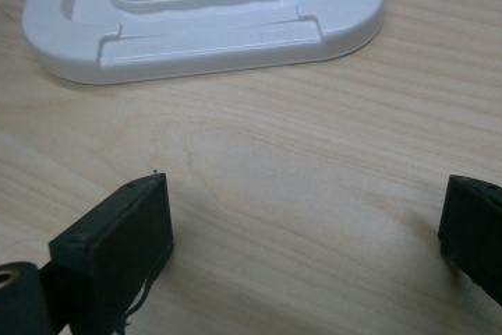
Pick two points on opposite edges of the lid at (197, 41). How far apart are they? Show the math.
Real size ≈ 14.5 cm
Edges: (29, 41), (367, 41)
Apparent size = 367 − 29 = 338 px
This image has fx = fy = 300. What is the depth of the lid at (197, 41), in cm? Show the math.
Distance from the camera = focal length × real size ÷ apparent size = 300 × 14.5 ÷ 338 = 12.9 cm
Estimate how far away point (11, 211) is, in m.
0.104
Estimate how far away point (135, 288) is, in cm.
6.7
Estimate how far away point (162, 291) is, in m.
0.091
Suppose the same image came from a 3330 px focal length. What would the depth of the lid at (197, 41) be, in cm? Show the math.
Distance from the camera = focal length × real size ÷ apparent size = 3330 × 14.5 ÷ 338 = 142.9 cm
